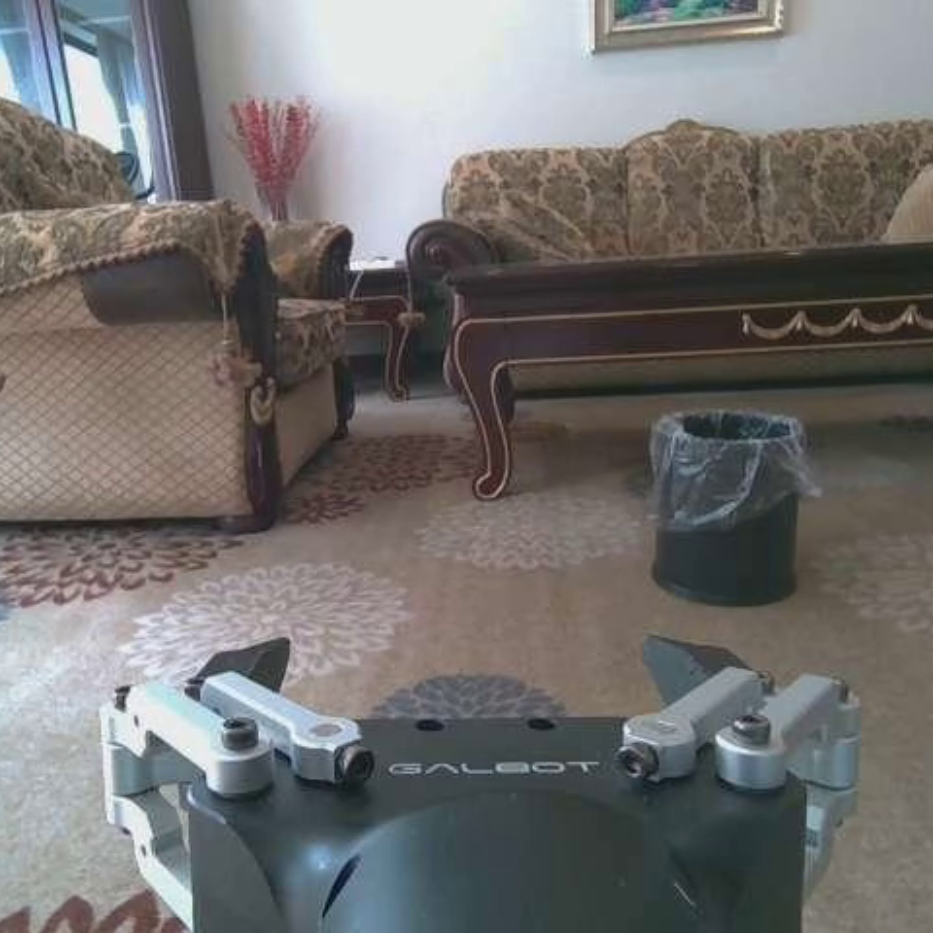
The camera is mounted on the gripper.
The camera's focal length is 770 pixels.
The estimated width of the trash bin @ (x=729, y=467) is 20.7 cm.
